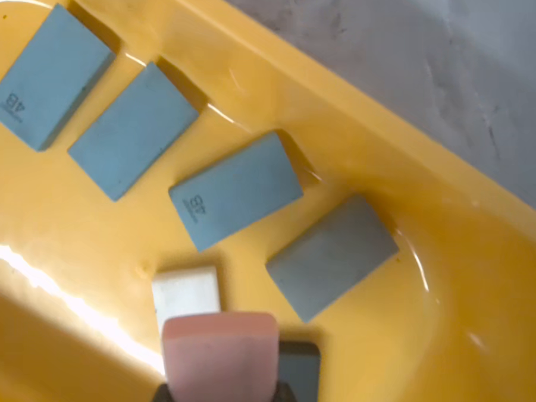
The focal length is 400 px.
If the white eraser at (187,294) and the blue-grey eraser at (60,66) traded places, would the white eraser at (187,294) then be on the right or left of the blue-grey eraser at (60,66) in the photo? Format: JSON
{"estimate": "left"}
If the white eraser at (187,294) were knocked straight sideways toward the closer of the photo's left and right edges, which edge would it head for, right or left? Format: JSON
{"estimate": "left"}
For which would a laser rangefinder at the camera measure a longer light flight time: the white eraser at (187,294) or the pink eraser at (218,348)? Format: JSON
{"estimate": "the white eraser"}
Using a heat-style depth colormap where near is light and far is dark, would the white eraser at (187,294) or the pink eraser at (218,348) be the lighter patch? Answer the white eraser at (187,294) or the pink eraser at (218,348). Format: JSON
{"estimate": "the pink eraser"}
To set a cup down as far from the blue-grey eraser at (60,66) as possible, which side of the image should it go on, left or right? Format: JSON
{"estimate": "right"}
